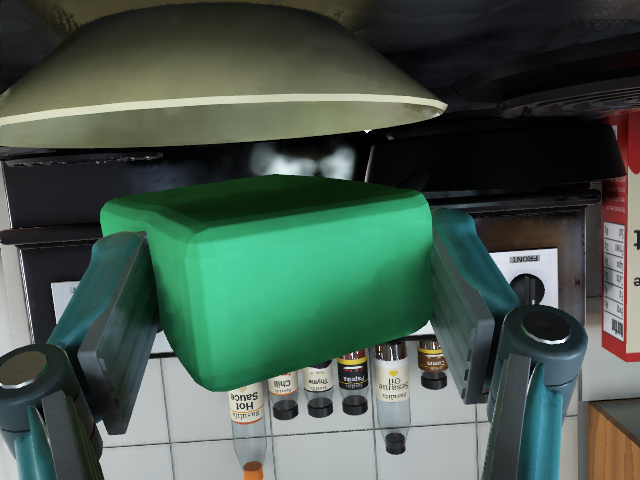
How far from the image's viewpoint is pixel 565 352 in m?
0.09

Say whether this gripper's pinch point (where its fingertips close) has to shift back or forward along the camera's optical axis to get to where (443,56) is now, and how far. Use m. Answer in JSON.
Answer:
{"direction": "forward", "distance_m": 0.047}

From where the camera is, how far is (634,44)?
169 millimetres

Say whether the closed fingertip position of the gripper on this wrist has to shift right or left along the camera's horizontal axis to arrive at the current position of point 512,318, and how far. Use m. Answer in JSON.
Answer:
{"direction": "right", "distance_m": 0.044}

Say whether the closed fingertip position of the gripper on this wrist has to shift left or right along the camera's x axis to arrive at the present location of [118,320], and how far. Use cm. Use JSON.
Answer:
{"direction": "left", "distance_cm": 3.4}

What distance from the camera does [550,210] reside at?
0.69m

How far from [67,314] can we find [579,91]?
19.2 cm

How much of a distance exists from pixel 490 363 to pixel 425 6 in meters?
0.08

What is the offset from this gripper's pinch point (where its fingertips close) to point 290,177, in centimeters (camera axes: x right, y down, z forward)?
(-0.2, -3.1, 4.7)

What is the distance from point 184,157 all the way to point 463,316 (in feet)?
2.01

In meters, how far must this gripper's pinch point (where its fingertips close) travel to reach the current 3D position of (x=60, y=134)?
0.09

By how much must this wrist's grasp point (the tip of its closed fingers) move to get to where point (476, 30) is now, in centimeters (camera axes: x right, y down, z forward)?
(5.1, -6.8, 1.3)

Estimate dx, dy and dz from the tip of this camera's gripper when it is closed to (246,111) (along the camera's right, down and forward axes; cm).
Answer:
(-1.8, -5.6, 5.4)

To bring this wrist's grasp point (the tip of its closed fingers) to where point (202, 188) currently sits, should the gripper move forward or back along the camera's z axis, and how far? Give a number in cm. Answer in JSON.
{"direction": "forward", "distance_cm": 3.5}

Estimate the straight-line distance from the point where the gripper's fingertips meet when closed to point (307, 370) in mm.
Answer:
630

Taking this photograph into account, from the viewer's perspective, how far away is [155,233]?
0.12 m

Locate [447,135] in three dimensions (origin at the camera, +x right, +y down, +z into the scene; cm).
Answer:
(10.2, -8.3, 42.5)

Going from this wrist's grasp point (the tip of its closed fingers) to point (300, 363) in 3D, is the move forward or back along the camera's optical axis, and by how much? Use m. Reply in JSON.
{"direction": "back", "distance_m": 0.027}

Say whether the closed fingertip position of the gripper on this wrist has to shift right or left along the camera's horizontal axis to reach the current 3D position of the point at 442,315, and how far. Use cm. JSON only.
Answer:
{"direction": "right", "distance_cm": 3.6}

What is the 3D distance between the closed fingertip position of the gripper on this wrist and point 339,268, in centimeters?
2.9
